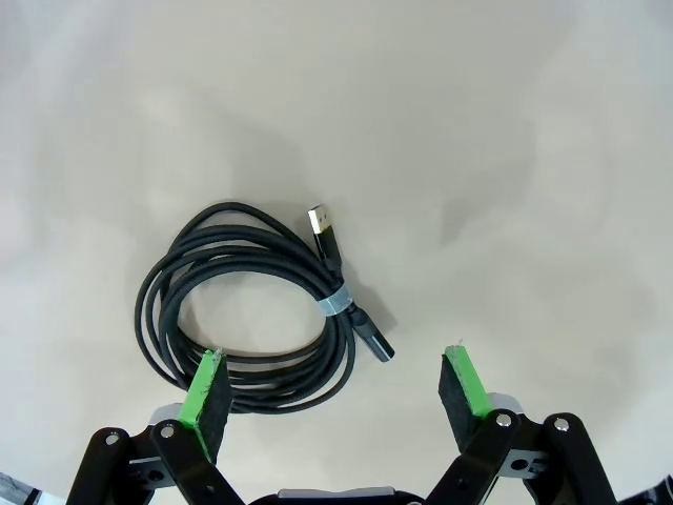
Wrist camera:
Tell me the distance between the camera and the spot at (278, 471). (Unit: centimetres)
Answer:
27.5 cm
Depth reading at the spot at (82, 367) in centimetres?
Answer:
23.9 cm
Has the spot at (395, 42) got more than 40 cm of space between it and the camera?
Answer:
no
Please tell me the depth of the spot at (237, 36) as seen from the camera. (Unit: centimetres)
Answer:
16.8 cm
Tell me how far into the scene the spot at (477, 65) sits, measured from the camera. (Unit: centimetres)
Answer:
17.3 cm
